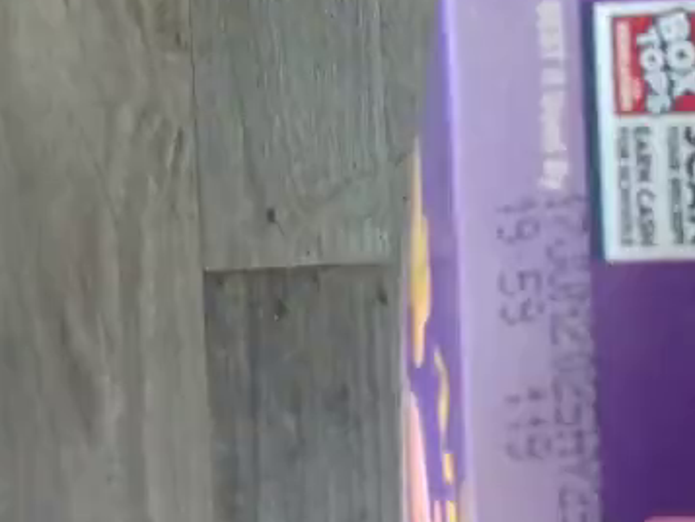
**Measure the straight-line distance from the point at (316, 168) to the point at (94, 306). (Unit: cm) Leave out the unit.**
11.7

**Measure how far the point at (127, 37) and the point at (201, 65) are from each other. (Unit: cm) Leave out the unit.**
3.6

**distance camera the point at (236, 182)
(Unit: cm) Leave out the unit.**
53.1

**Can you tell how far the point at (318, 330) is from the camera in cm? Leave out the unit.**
52.6

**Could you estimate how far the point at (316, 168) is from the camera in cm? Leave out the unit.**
53.1

